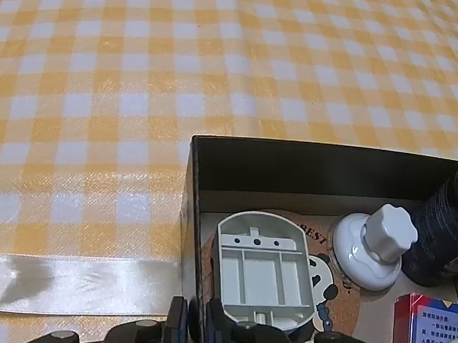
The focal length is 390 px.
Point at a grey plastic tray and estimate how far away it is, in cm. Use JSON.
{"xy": [263, 262], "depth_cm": 19.7}
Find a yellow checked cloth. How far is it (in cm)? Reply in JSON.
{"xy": [96, 49], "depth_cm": 26.2}
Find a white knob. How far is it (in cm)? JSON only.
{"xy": [374, 249], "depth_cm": 20.4}
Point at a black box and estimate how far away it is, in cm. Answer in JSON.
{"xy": [302, 151], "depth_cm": 18.1}
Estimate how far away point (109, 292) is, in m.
0.195
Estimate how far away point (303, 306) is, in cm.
17.7
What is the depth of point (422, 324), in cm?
19.2
